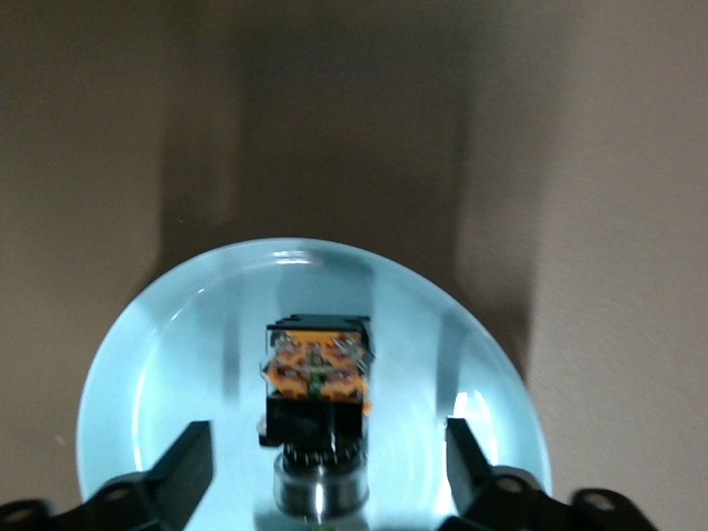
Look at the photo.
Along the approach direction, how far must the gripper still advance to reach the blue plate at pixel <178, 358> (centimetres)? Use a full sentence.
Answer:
In the pointing direction, the distance still to close between the jaws and the blue plate at pixel <178, 358> is 2.0cm.
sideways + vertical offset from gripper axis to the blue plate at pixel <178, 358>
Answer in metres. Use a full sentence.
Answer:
The sideways and vertical offset from the gripper's axis to the blue plate at pixel <178, 358> is 0.066m to the left and 0.023m up.
